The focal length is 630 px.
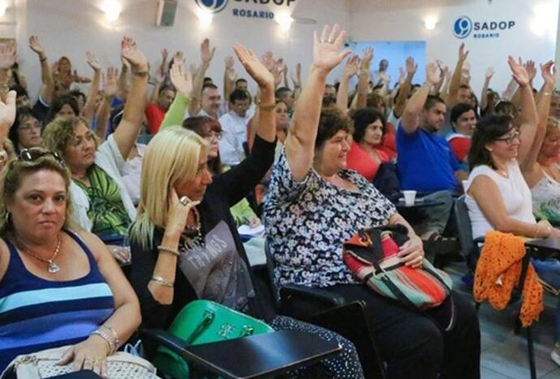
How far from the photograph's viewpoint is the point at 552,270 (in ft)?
10.7

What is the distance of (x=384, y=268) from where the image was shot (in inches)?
103

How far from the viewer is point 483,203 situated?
11.6 feet

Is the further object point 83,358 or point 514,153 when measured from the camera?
point 514,153

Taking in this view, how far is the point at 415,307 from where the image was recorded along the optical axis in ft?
8.42

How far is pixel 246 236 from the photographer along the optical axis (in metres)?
3.40

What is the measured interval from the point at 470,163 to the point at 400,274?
1.44m

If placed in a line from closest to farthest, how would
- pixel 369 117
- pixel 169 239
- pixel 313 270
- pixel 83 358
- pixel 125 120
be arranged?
pixel 83 358 → pixel 169 239 → pixel 313 270 → pixel 125 120 → pixel 369 117

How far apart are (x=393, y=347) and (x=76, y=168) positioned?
69.6 inches

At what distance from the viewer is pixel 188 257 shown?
2.27m

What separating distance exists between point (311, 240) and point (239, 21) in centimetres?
833

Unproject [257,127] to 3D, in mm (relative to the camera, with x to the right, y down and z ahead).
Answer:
(-97, -271, 2771)

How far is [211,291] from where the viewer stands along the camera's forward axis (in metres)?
2.32

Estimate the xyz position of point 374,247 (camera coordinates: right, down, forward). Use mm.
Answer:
(398, 244, 2662)

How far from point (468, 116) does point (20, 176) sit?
14.7 ft

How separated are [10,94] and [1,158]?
10.8 inches

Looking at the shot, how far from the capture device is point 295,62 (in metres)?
11.2

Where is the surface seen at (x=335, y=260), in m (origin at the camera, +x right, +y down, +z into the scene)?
(0.24, 0.30, 2.68)

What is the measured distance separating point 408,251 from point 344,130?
2.03 ft

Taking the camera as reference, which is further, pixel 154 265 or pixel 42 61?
pixel 42 61

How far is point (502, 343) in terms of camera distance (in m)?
3.60

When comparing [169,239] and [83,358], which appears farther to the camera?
[169,239]

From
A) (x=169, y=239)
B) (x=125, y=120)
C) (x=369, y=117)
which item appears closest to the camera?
(x=169, y=239)
